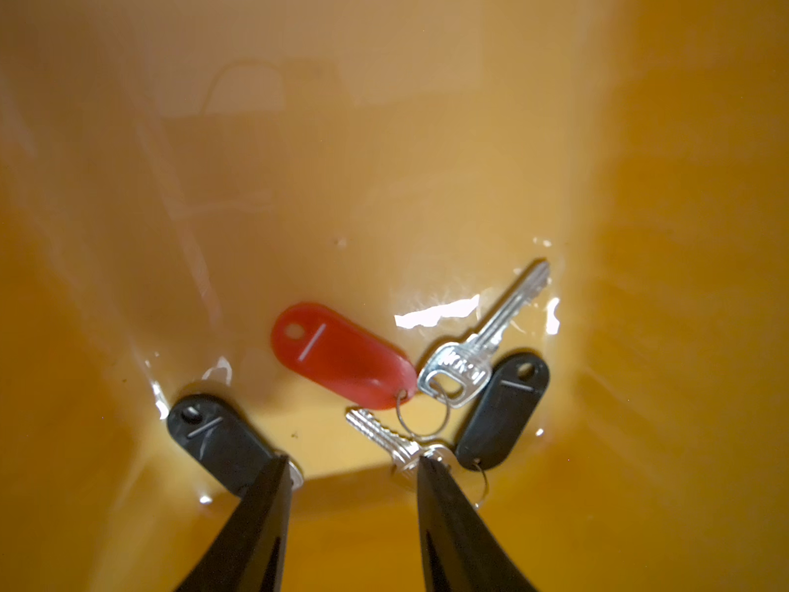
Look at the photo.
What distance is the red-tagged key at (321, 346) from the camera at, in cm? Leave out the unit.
10.1
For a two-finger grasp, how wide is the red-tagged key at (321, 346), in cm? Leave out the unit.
2.2
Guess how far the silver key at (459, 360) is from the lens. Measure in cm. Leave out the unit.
10.8
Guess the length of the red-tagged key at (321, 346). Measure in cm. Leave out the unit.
5.1
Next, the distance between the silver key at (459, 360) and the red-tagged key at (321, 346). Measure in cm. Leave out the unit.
4.5
